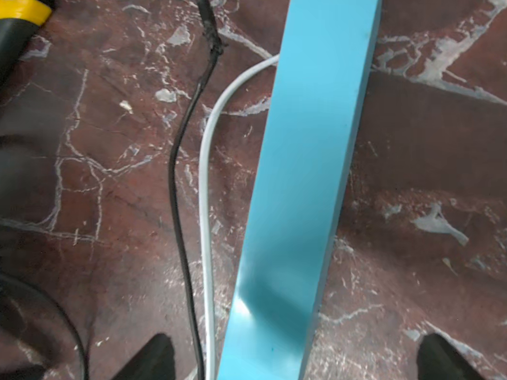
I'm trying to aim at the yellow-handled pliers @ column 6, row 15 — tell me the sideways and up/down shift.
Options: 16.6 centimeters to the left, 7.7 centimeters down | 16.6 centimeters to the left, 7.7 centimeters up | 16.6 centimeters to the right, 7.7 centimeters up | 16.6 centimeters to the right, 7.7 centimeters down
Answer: 16.6 centimeters to the left, 7.7 centimeters up
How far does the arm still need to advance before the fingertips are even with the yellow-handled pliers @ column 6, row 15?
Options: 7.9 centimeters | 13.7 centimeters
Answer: 13.7 centimeters
